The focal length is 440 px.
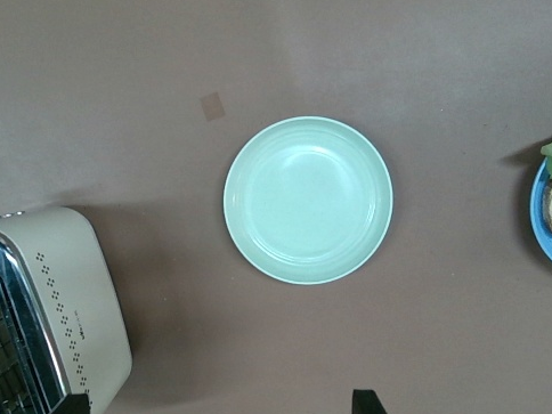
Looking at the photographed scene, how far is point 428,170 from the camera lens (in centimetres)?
54.7

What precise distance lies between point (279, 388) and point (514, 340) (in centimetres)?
30.9

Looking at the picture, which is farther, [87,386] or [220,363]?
[220,363]

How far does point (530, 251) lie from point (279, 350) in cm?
33.7

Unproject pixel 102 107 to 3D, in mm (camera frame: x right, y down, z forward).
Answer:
(-214, -121, 538)

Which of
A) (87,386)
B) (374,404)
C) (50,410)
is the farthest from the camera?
(87,386)

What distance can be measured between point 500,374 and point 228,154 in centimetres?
45.0

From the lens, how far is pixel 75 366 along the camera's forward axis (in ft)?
1.359

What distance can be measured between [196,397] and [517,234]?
46.2cm

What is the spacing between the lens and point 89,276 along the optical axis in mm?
484

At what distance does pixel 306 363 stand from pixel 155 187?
29.9cm

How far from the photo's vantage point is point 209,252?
1.827ft

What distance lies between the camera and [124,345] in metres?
0.534

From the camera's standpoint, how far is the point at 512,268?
56.0 centimetres

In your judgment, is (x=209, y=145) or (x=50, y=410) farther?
(x=209, y=145)

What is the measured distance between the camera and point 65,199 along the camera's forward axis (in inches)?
21.61

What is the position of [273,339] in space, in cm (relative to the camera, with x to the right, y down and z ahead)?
(-0.4, 17.3, 56.9)

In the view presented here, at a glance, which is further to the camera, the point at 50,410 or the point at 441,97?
the point at 441,97

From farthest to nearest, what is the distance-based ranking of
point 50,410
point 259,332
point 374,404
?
point 259,332, point 50,410, point 374,404

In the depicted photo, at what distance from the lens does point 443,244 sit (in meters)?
0.556

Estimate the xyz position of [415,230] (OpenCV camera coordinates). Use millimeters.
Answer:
(172, 30, 555)

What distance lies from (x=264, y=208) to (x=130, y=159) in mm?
177

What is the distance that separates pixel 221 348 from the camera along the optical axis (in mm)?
570
